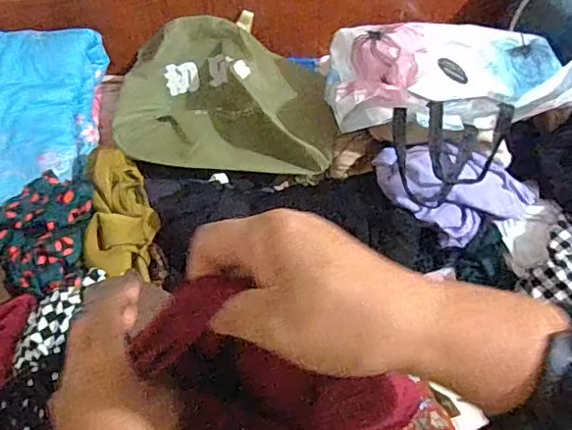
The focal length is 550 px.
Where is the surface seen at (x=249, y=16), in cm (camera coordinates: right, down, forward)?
(-8.4, -45.7, 121.9)

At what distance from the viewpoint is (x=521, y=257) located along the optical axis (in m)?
0.951

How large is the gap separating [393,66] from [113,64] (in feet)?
2.184

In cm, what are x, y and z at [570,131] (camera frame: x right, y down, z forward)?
(47.4, -14.4, 95.6)

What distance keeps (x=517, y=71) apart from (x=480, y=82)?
9.6 centimetres

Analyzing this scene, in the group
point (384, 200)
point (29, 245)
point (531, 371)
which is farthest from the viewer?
point (384, 200)

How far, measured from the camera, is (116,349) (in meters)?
0.337

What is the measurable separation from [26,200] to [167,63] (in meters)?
0.454

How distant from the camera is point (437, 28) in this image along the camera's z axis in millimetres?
1075

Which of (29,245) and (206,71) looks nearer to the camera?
(29,245)

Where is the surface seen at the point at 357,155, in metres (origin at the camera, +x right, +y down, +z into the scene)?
(0.135, -0.116, 1.063)

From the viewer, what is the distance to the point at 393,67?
101.6cm

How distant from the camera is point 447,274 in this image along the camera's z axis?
96.5cm

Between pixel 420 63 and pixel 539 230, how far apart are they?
13.83 inches

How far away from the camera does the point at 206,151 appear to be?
1.070m

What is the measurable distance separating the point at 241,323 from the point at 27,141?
36.45 inches

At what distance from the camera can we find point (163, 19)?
3.981 feet

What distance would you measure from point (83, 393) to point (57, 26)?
3.707 ft

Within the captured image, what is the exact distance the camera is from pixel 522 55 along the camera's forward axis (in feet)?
3.579

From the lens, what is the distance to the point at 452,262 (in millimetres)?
974

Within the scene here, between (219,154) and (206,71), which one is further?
(206,71)

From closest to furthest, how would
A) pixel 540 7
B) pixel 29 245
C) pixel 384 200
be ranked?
pixel 29 245, pixel 384 200, pixel 540 7

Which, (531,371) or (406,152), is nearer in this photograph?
(531,371)
